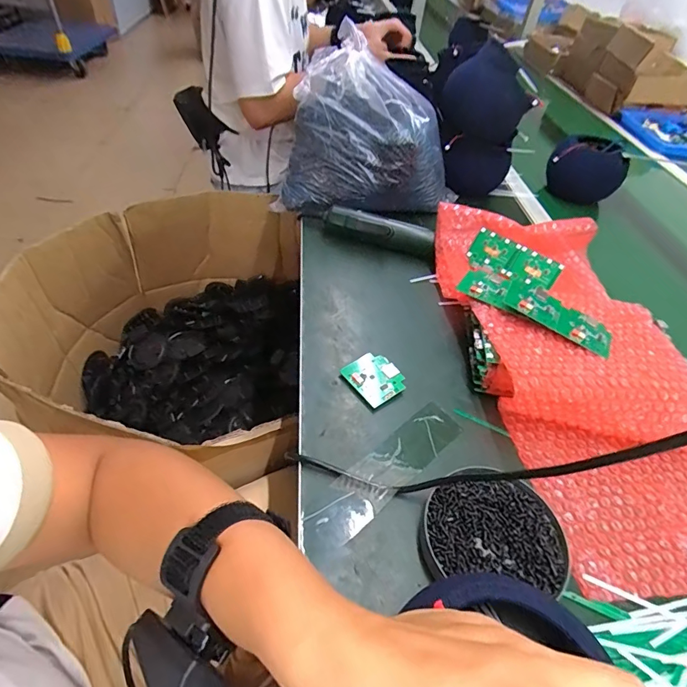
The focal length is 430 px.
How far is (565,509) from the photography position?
0.382 metres

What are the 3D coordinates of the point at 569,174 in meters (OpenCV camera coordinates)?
(0.425, -0.318, 0.806)

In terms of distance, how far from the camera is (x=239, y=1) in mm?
890

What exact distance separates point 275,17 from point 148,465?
0.954 m

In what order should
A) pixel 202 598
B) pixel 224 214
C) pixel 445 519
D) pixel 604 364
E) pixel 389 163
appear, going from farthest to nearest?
pixel 224 214 → pixel 389 163 → pixel 604 364 → pixel 445 519 → pixel 202 598

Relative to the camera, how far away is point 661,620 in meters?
0.329

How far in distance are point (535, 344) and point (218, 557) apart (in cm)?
35.6

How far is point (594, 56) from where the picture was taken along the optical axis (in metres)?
1.346

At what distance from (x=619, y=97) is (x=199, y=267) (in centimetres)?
128.5

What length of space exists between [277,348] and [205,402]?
0.688 ft

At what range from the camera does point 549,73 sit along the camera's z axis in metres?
1.530

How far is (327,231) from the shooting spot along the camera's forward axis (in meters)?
0.637

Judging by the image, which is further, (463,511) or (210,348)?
(210,348)

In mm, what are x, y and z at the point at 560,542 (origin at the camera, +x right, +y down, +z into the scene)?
(175, 161, 346)

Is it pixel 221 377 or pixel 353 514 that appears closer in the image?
pixel 353 514

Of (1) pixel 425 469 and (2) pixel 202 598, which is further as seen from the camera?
(1) pixel 425 469

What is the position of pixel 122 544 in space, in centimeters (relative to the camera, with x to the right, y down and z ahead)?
(-15.6, 14.2, 30.2)

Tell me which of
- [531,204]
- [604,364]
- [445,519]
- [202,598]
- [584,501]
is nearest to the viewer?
[202,598]

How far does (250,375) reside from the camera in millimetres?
1038

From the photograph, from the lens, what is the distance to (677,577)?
350mm

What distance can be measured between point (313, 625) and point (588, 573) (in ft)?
0.881

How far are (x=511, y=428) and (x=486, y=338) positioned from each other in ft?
0.316

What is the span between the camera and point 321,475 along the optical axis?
388 millimetres
